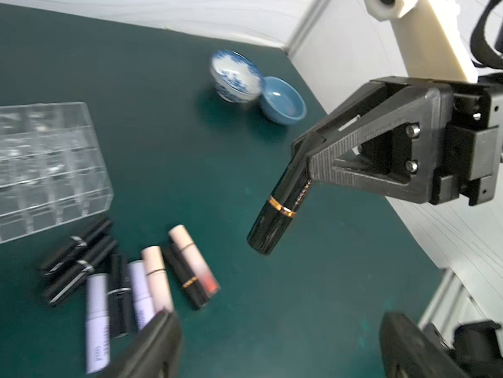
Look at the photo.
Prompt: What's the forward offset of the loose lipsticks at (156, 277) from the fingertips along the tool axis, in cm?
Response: 16.8 centimeters ahead.

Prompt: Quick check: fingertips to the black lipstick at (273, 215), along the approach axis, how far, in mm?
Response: 72 millimeters or so.

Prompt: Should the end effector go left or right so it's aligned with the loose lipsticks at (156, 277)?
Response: Looks like left.

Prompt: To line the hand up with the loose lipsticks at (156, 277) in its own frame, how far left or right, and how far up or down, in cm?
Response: The gripper should go 13.9 centimeters to the left and 15.8 centimeters down.

